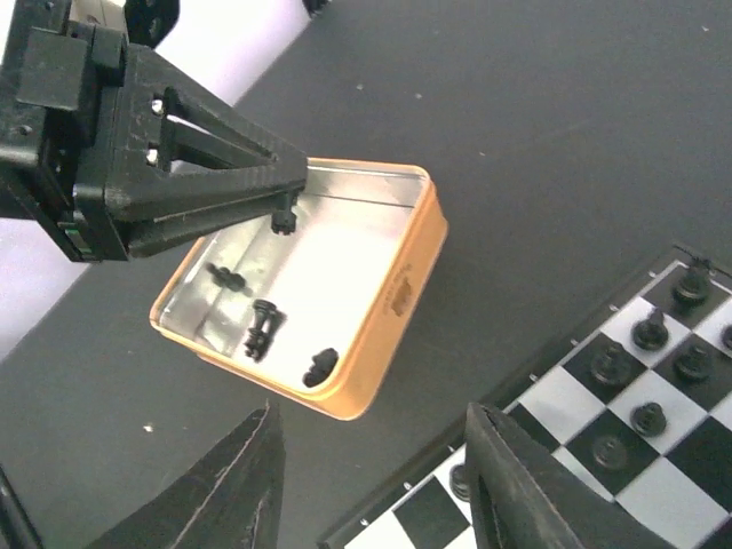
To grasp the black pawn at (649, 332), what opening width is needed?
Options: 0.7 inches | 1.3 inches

0.7 inches

